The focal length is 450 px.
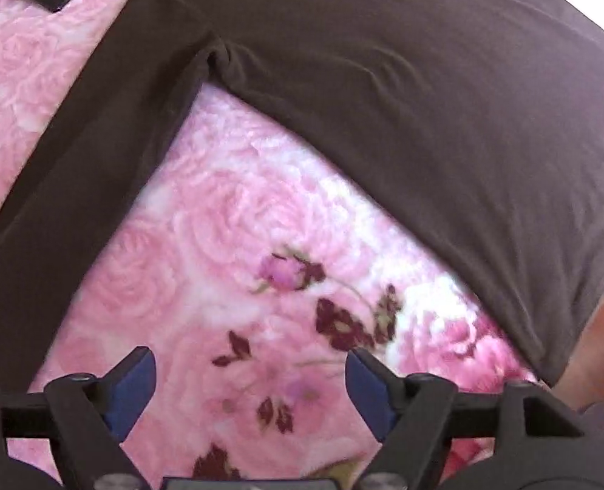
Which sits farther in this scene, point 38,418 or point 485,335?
point 485,335

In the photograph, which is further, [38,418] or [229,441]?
[229,441]

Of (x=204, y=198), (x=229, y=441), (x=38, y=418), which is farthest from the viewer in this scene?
(x=204, y=198)

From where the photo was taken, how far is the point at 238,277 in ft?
1.10

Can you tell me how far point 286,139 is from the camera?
15.46 inches

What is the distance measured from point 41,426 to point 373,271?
285 mm

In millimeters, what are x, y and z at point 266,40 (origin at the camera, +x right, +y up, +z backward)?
(-33, 210, -435)

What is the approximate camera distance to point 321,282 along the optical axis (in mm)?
337

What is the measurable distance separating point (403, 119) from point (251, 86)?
0.473 feet

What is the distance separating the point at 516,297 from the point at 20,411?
346 mm

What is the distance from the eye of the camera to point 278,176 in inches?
14.77

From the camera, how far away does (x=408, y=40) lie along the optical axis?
443 millimetres

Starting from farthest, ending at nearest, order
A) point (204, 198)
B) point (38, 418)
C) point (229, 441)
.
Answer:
1. point (204, 198)
2. point (229, 441)
3. point (38, 418)

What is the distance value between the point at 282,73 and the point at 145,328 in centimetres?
26.7

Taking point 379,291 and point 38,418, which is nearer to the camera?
point 38,418

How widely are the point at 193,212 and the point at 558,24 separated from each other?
520 millimetres

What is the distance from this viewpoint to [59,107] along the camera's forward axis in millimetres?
401

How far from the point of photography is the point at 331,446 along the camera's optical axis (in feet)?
0.94

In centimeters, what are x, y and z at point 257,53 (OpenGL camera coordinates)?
(-4.2, 19.2, -42.7)

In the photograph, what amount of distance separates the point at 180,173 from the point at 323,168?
4.77 inches

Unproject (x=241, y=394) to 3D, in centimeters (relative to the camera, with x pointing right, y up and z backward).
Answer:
(-4.0, -10.3, -29.9)

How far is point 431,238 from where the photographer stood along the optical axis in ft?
1.16

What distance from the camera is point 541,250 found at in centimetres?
35.2
